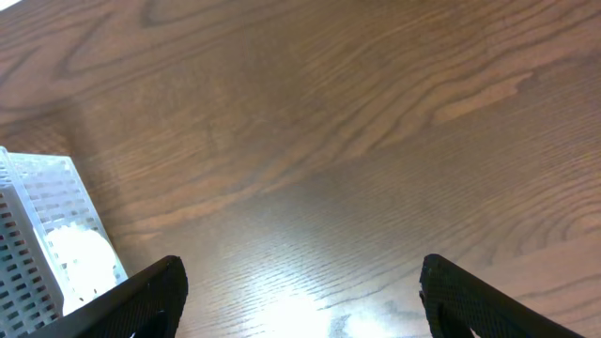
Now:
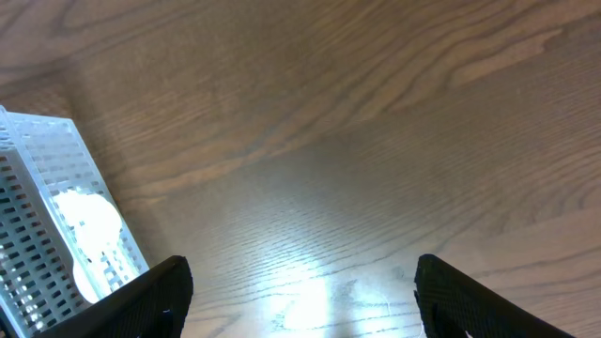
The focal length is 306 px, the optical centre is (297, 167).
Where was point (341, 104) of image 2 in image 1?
[331, 142]
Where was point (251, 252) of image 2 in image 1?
[244, 287]
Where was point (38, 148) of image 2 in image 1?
[35, 187]
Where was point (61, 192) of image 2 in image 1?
[56, 228]
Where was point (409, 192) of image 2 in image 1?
[399, 226]
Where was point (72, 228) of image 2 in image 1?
[65, 266]
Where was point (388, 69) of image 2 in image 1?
[374, 108]
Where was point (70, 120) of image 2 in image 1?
[69, 158]
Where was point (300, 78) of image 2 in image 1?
[292, 117]
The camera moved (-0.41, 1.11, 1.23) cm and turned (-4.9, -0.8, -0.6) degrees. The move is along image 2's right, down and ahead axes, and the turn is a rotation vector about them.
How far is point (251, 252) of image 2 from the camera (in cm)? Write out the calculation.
Same point in image 1: (244, 287)
Lens distortion: small
With the camera's turn undone = (244, 287) rotated by (4.9, 0.8, 0.6) degrees = (249, 257)
Shift in y = 257 - 252 = 5 px, too small to triangulate
Depth: about 39.0 cm
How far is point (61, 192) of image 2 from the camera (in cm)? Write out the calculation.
Same point in image 1: (56, 228)
Lens distortion: small
With the camera's turn undone = (56, 228) rotated by (4.9, 0.8, 0.6) degrees = (65, 198)
Shift in y = 198 - 192 = 6 px, too small to triangulate
Depth: about 32.5 cm
